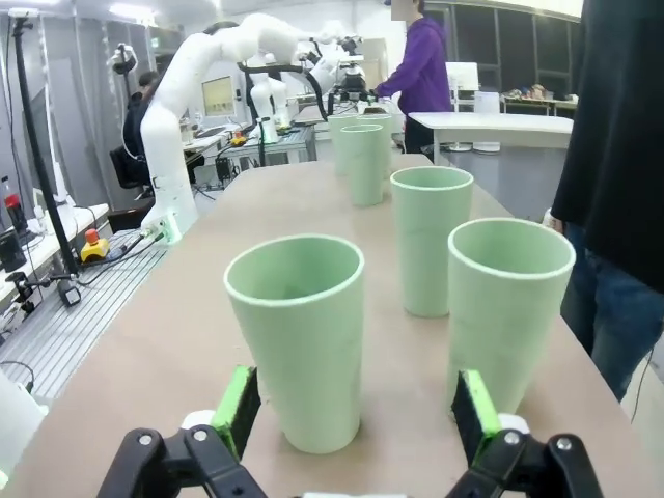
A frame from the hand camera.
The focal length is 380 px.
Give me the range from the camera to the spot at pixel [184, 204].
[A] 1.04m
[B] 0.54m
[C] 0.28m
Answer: [A] 1.04m
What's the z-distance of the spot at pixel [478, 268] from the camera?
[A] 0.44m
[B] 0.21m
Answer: [B] 0.21m
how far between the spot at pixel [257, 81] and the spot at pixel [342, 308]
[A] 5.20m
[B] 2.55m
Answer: [B] 2.55m
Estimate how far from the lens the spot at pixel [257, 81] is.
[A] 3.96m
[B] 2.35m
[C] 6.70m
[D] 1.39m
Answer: [B] 2.35m
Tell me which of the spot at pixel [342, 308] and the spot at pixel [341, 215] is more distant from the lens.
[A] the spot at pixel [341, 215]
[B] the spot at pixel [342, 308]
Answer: [A] the spot at pixel [341, 215]
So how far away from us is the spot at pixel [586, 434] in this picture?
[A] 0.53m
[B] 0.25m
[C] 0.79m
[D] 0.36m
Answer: [B] 0.25m
